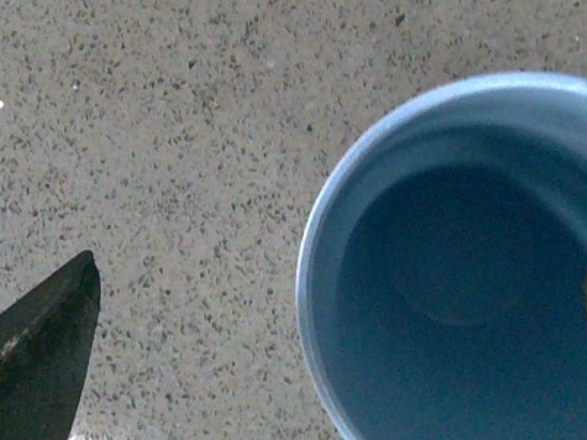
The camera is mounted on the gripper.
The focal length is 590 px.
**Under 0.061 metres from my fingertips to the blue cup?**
No

